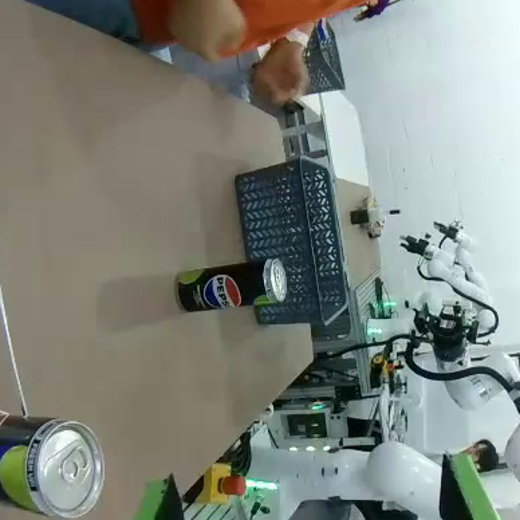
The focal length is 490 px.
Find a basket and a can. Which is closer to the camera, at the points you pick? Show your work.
Basket: pixel (287, 209), depth ~ 80.2 cm
Can: pixel (38, 464), depth ~ 22.1 cm
Comparison: 22.1 < 80.2
Closer: can
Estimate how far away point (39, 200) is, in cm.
40.8
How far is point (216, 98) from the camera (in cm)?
78.0
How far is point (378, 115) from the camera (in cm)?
391.4
